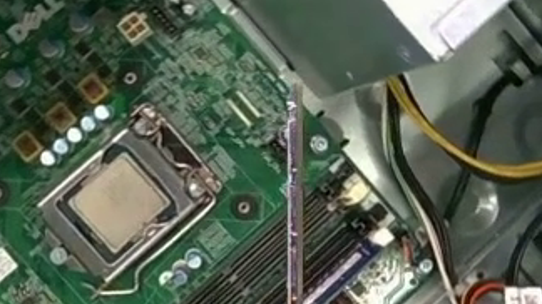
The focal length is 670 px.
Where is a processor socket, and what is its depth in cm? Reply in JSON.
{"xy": [146, 189], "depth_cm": 28.2}
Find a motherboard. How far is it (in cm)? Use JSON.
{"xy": [9, 248], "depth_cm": 28.3}
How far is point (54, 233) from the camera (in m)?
0.281
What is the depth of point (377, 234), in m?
0.279
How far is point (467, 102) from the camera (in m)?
0.315
